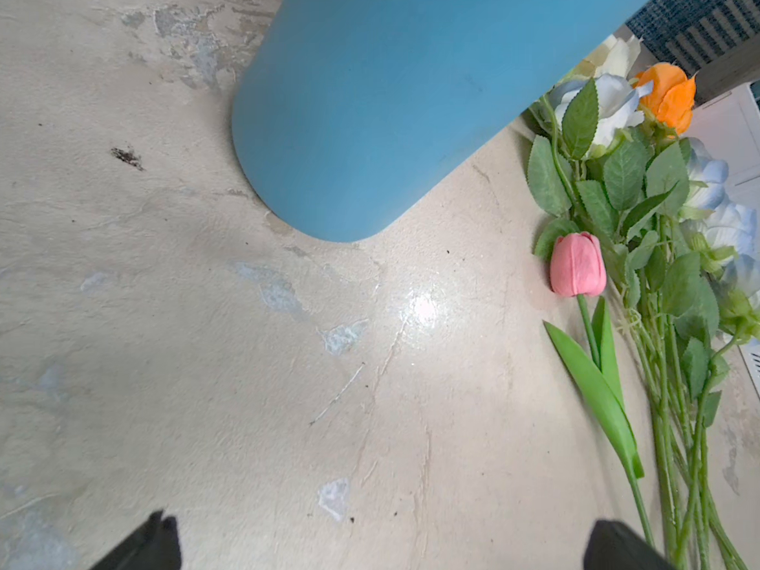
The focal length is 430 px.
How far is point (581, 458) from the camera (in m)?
0.297
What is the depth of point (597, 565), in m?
0.093
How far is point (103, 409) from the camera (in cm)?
15.9
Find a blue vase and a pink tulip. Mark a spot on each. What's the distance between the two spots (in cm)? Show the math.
Blue vase: pixel (436, 19), depth ~ 11.5 cm
Pink tulip: pixel (578, 270), depth ~ 29.5 cm
Difference across the image ~ 12.8 cm
Depth difference = 29.5 - 11.5 = 18.0 cm
Distance = sqrt(difference across the image**2 + depth difference**2) = sqrt(12.8**2 + 18.0**2) = 22.1 cm
